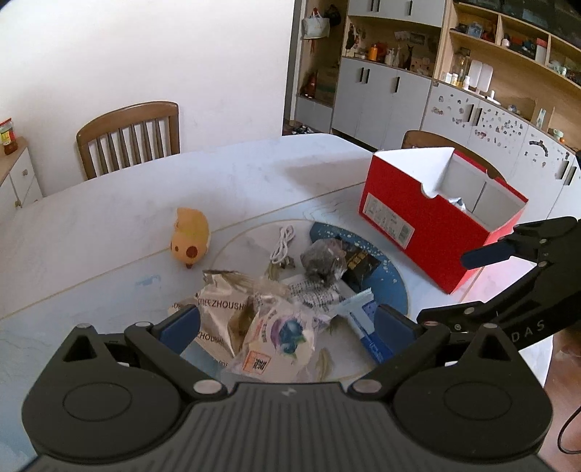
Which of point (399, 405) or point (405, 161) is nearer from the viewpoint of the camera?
point (399, 405)

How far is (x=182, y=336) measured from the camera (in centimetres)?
9.9

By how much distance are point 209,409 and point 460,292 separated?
342 mm

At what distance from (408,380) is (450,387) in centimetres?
1.4

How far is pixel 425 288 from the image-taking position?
257 mm

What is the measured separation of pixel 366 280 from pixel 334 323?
74 millimetres

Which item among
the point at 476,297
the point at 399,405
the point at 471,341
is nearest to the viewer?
the point at 399,405

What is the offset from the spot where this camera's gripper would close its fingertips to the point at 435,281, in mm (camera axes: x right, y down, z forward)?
(206, 10, 132)

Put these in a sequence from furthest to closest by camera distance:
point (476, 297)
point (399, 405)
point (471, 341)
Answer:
point (476, 297), point (471, 341), point (399, 405)

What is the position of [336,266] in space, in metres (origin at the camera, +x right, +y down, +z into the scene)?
(0.052, 0.019, 0.232)

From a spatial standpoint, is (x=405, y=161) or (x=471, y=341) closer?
(x=471, y=341)

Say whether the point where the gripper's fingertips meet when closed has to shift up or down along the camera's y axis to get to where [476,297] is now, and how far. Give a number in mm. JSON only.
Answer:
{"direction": "down", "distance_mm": 37}

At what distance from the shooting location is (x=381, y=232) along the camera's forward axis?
32.3 cm

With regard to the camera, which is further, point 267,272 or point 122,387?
point 267,272

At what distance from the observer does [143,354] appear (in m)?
0.062

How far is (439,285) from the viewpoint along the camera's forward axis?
0.257m

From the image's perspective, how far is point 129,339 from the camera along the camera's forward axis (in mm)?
68

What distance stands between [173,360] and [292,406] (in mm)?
41

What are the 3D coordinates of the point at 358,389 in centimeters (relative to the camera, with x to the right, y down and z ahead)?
(2.0, 3.9, 5.2)

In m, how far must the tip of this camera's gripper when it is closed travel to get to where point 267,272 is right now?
0.132

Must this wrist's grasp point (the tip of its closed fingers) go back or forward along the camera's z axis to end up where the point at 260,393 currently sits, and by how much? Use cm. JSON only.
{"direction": "back", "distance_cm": 7.8}

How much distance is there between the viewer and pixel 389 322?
4.05 inches

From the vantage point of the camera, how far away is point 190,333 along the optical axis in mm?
107

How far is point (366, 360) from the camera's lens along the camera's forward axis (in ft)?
0.610

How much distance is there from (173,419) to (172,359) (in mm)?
26

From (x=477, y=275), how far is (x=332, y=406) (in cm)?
37.6

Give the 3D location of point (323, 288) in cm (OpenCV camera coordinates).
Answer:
(3.9, 4.1, 23.2)
